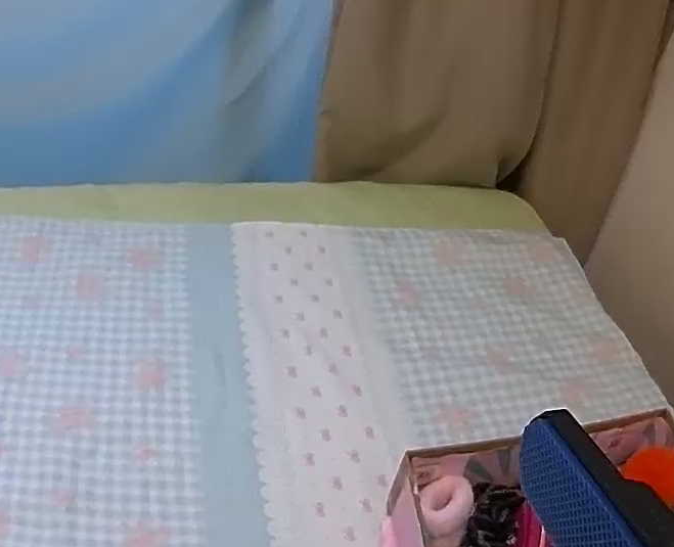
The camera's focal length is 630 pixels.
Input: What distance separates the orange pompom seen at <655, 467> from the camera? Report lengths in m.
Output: In this image, the depth of the orange pompom seen at <655, 467> is roughly 0.558 meters.
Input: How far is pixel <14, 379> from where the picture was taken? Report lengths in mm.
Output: The estimated depth of pixel <14, 379> from the camera is 632 millimeters.
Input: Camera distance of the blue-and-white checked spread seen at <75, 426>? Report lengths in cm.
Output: The blue-and-white checked spread seen at <75, 426> has a depth from the camera of 60.6 centimeters.
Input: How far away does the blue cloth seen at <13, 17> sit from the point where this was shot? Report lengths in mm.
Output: The range from the camera to the blue cloth seen at <13, 17> is 896 millimeters.
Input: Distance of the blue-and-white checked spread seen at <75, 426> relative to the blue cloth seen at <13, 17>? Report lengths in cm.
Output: In the real scene, the blue cloth seen at <13, 17> and the blue-and-white checked spread seen at <75, 426> are separated by 71.2 centimeters, point to point.
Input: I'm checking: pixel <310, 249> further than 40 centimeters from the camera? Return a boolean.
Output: True
